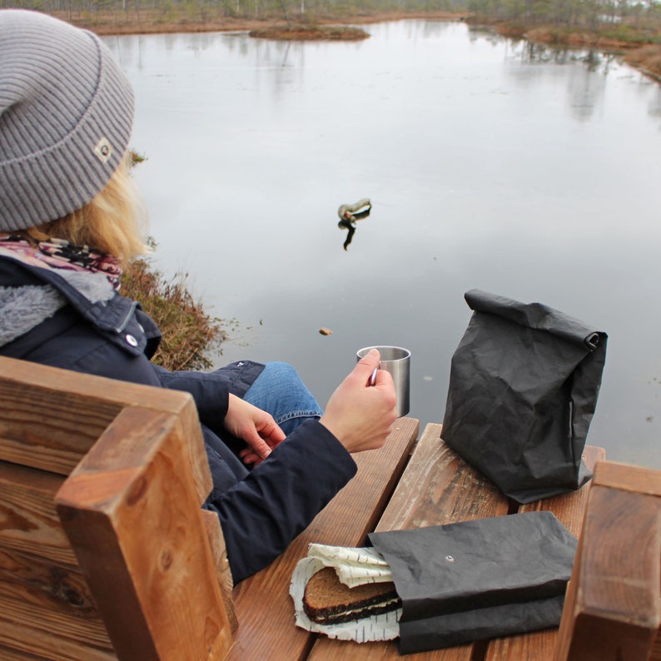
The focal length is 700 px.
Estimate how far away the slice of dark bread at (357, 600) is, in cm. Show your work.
Edge pixels: (302, 604), (394, 584)
Real size ≈ 15.0 cm
Apparent size = √((394 − 302)² + (604 − 584)²) = 94 px
Distance from the camera = focal length × real size / apparent size = 700 × 15.0 / 94 = 111.7 cm
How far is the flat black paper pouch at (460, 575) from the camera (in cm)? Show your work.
Edge pixels: (389, 567), (577, 542)
Real size ≈ 30.5 cm
Apparent size = √((577 − 389)² + (567 − 542)²) = 190 px
Distance from the camera = focal length × real size / apparent size = 700 × 30.5 / 190 = 112.4 cm
